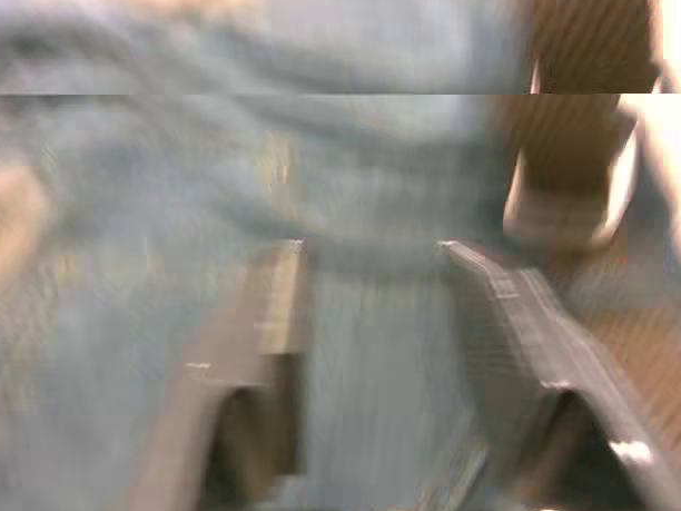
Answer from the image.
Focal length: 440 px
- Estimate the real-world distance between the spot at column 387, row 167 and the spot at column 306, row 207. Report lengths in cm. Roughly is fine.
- 4 centimetres
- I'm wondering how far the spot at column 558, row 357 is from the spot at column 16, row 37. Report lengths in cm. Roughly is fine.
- 32 centimetres
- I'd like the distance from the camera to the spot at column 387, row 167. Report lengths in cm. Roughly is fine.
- 20 centimetres
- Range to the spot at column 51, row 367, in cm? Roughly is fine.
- 15 centimetres
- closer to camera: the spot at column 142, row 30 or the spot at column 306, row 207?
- the spot at column 306, row 207
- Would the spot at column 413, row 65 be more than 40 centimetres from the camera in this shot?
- no
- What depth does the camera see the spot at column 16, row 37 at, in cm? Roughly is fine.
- 25 centimetres
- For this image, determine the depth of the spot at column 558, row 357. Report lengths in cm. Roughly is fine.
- 6 centimetres
